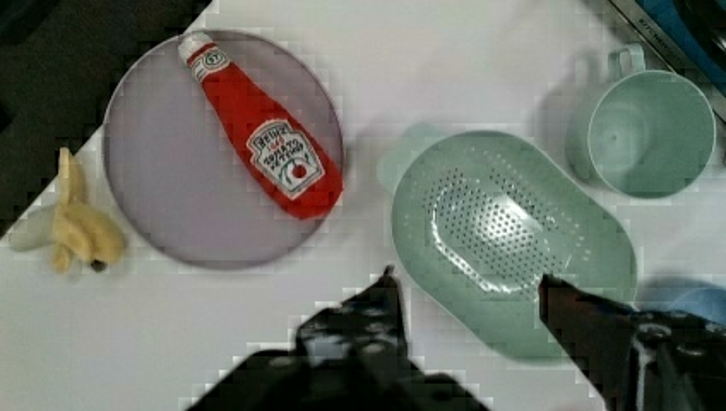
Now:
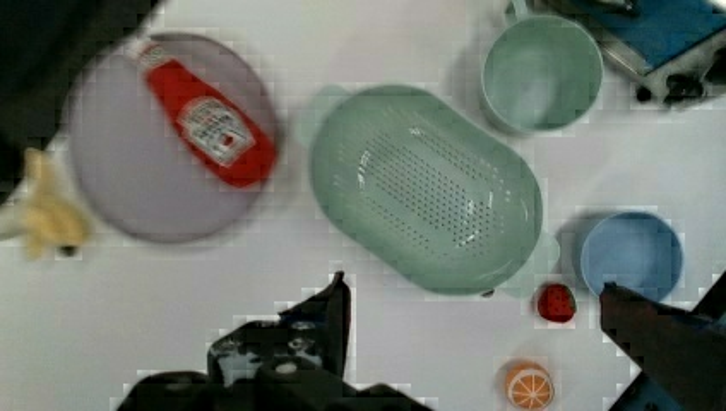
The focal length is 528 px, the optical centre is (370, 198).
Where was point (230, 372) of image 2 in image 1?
on the gripper
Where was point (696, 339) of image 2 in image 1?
on the gripper
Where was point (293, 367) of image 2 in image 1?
on the gripper
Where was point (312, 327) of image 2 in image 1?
on the gripper
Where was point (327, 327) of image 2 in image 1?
on the gripper
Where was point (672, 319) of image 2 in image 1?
on the gripper
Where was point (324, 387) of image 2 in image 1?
on the gripper
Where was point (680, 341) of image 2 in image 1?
on the gripper
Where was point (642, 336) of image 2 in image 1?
on the gripper
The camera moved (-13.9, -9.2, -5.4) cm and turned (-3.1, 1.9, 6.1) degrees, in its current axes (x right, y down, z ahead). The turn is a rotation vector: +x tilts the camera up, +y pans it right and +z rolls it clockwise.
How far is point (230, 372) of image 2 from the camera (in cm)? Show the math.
Same point in image 1: it moves with the camera, so can't triangulate
Depth by eye ≈ 10.6 cm
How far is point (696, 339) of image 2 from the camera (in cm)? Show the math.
Same point in image 1: it moves with the camera, so can't triangulate
Depth by eye ≈ 12.4 cm
